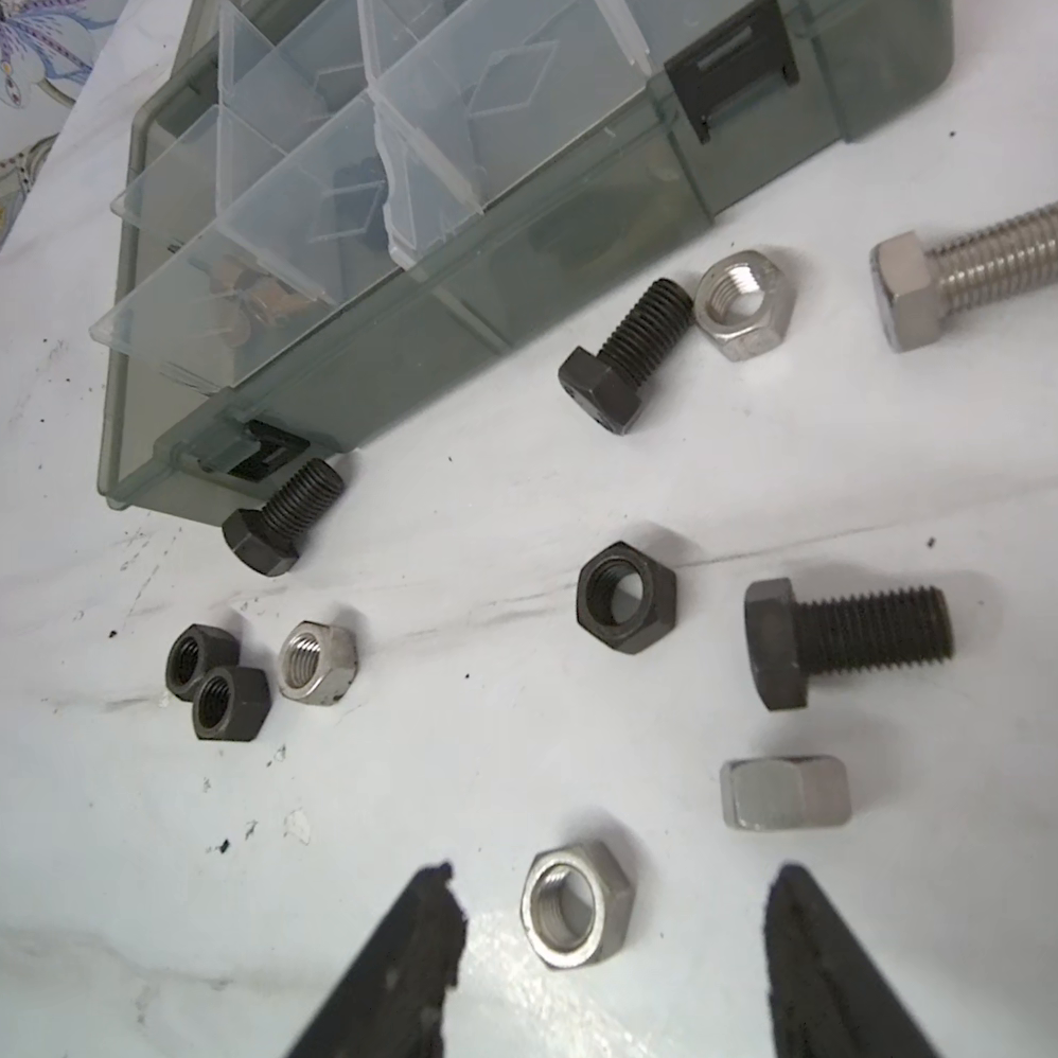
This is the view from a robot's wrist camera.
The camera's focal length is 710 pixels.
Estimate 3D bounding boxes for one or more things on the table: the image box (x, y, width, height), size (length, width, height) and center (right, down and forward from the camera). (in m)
1. black hex bolt: [744, 579, 210, 131]; [0.037, 0.023, 0.024]; [0.068, 0.023, 0.145] m
2. black hex bolt: [559, 278, 134, 157]; [0.041, 0.020, 0.024]; [0.032, -0.045, 0.194] m

